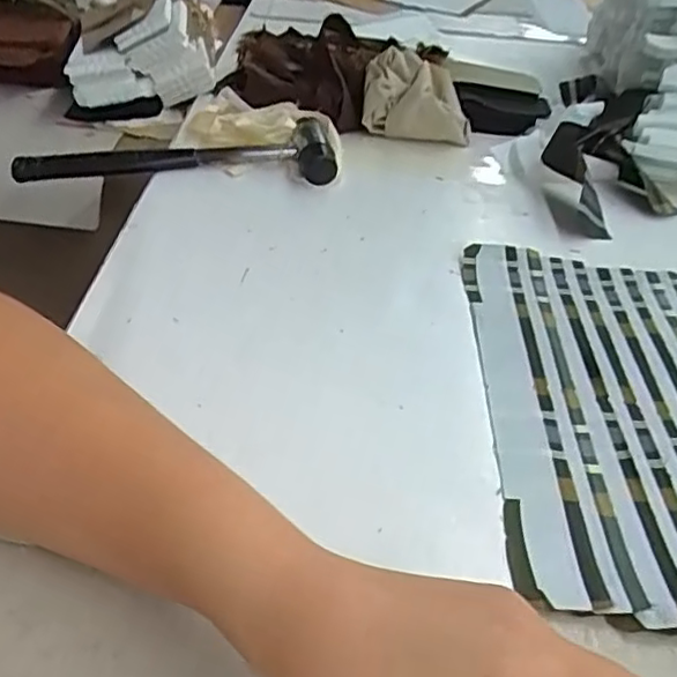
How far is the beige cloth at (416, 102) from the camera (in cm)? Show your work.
Edge pixels: (361, 122), (469, 122)
Actual size across the view ≈ 9.3 cm
Size in pixels = 469 − 361 = 108 px
Focal length ≈ 700 px
Distance = focal length × actual size / size in pixels = 700 × 9.3 / 108 = 60.3 cm
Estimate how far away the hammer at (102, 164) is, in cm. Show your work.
Edge pixels: (12, 160), (335, 158)
Actual size across the view ≈ 25.5 cm
Size in pixels = √((335 − 12)² + (160 − 158)²) = 323 px
Distance = focal length × actual size / size in pixels = 700 × 25.5 / 323 = 55.3 cm
